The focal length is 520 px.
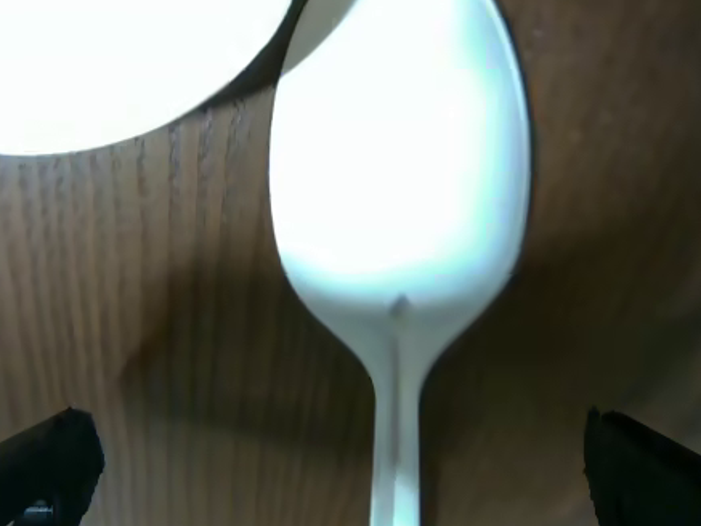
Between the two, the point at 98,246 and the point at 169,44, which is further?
the point at 98,246

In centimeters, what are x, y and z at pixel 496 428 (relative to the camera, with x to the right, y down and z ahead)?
(3.1, 3.6, 11.3)

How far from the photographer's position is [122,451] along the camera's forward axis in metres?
0.115

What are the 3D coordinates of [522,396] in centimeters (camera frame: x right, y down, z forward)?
(3.5, 2.7, 10.8)

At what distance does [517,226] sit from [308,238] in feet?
0.111

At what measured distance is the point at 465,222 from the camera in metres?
0.083

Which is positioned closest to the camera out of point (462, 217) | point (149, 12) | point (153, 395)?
point (149, 12)

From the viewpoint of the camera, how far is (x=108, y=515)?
0.419ft

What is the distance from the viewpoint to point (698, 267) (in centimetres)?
9.2

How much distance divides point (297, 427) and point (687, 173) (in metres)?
0.086

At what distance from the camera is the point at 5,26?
0.063 m

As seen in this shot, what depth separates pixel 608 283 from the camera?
9.3 centimetres

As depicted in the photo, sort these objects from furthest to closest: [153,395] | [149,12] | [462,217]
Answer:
1. [153,395]
2. [462,217]
3. [149,12]

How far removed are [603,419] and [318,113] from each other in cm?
7.0

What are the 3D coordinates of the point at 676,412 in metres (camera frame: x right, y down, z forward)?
(0.069, 0.032, 0.111)

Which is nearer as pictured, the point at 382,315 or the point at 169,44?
the point at 169,44

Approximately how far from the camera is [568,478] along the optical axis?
4.81 inches

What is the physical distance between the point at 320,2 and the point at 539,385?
0.082m

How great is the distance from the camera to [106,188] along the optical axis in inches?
3.22

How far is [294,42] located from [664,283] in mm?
75

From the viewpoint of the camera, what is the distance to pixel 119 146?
79 mm

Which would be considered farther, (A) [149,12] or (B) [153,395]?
(B) [153,395]
